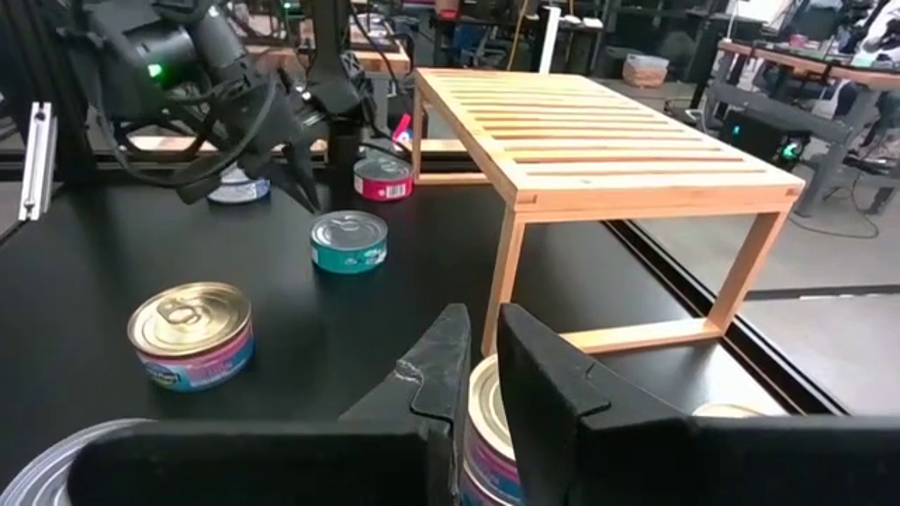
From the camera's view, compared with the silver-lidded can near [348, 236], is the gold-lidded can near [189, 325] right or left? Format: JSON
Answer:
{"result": "left"}
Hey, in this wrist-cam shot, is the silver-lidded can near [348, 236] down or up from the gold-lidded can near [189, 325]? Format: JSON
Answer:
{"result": "up"}
